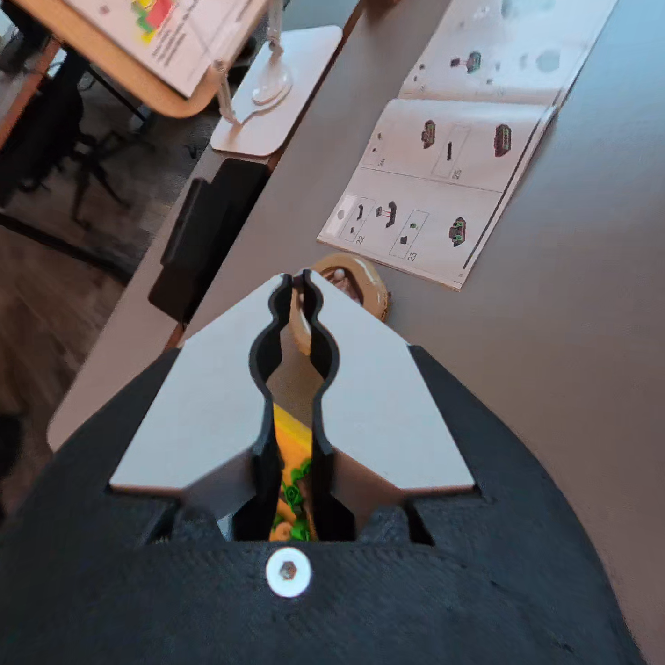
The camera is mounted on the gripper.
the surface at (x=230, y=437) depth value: 0.073 m
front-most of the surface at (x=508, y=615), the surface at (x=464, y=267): the surface at (x=508, y=615)
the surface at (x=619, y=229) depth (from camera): 0.312 m
